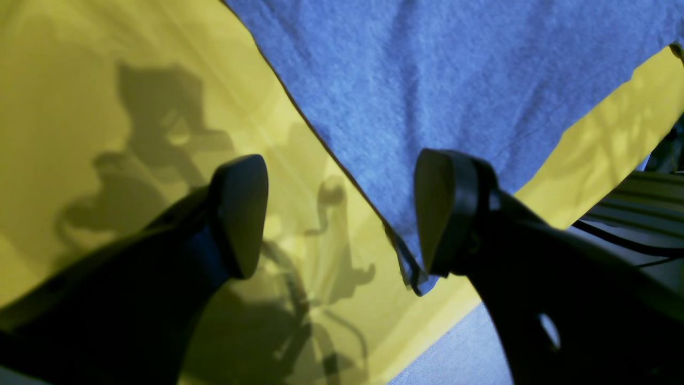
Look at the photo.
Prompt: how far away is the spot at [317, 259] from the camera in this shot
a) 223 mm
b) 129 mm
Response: a)

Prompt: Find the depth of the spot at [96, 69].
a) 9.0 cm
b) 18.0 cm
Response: b)

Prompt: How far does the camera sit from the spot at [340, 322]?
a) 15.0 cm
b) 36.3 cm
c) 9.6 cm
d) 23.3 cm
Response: d)

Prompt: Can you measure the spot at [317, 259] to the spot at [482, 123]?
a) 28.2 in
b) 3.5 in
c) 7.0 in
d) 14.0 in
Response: c)

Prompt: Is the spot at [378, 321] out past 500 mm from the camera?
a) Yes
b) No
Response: b)

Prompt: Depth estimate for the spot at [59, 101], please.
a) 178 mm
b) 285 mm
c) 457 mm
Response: a)

